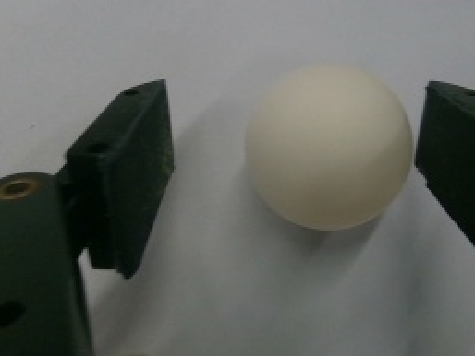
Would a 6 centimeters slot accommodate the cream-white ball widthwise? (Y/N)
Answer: Y.
